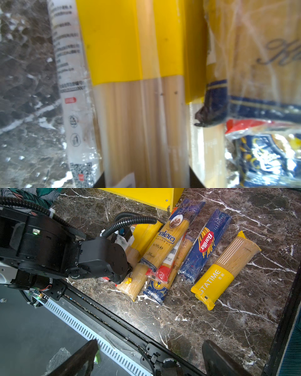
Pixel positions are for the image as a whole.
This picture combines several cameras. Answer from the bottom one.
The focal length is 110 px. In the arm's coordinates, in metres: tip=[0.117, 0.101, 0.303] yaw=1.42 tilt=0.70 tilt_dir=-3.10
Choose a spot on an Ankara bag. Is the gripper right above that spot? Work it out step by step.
Ankara bag: pixel (166, 241)
Where the gripper would land: (161, 319)
Error right in the picture ≈ 0.027 m
Error up in the picture ≈ 0.234 m
Picture right, in the arm's axes = (cos(yaw), sin(yaw)) = (cos(1.42), sin(1.42)) = (0.150, 0.989)
Picture up, in the arm's axes = (-sin(yaw), cos(yaw)) = (-0.989, 0.150)
Move = error right × picture right + error up × picture up = 0.027 × (0.150, 0.989) + 0.234 × (-0.989, 0.150) = (-0.227, 0.062) m
Goal = tip + move = (0.117, 0.101) + (-0.227, 0.062) = (-0.110, 0.163) m
Distance to move = √((-0.227)² + 0.062²) = 0.235 m
Lined up (within 0.02 m)? 0.235 ≥ 0.02, so no
